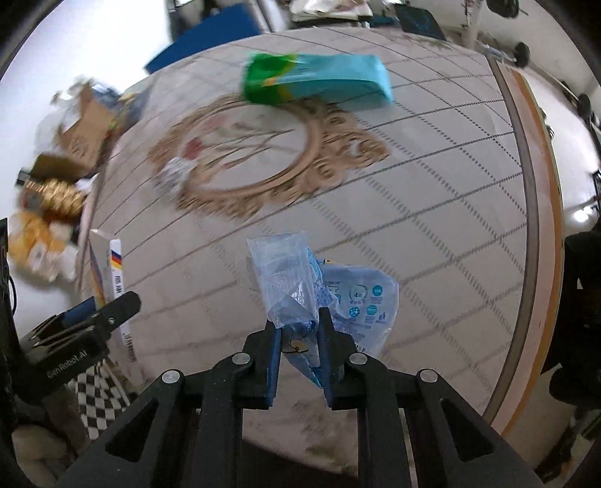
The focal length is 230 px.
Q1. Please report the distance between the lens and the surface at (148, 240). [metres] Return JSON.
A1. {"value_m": 0.27}

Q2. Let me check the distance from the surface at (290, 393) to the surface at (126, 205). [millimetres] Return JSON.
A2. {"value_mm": 370}

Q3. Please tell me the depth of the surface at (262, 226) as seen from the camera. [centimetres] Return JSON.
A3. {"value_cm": 22}

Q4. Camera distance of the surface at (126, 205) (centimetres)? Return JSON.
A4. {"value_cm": 31}

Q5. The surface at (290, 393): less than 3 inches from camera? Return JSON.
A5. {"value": false}

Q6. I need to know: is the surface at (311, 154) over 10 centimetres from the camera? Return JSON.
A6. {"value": true}

